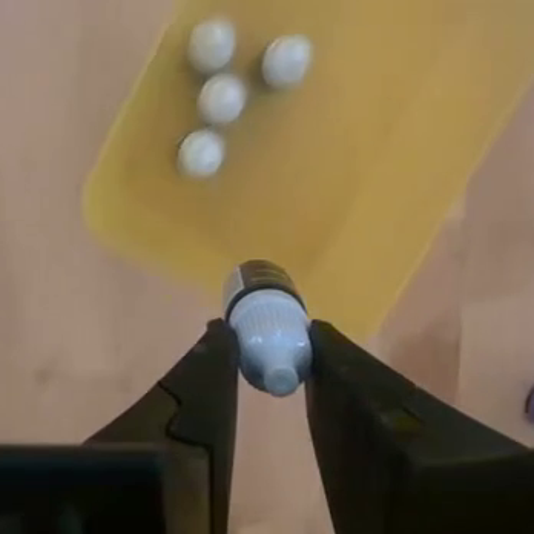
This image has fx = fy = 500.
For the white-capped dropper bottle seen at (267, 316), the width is 1.5 centimeters.
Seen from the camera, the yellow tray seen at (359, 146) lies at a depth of 24.3 centimeters.
